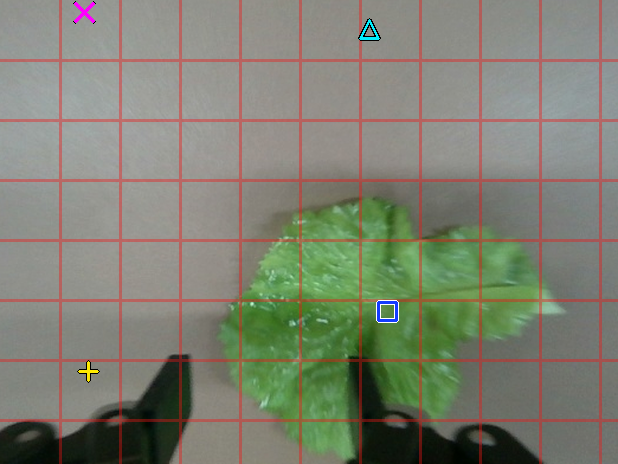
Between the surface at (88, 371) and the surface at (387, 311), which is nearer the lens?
the surface at (387, 311)
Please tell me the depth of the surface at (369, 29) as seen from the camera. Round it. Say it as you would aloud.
twenty-one centimetres
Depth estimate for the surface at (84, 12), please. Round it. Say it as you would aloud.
twenty centimetres
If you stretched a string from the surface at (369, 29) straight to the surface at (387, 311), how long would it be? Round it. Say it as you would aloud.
thirteen centimetres
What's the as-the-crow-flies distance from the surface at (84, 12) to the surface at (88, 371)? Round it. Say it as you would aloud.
seventeen centimetres
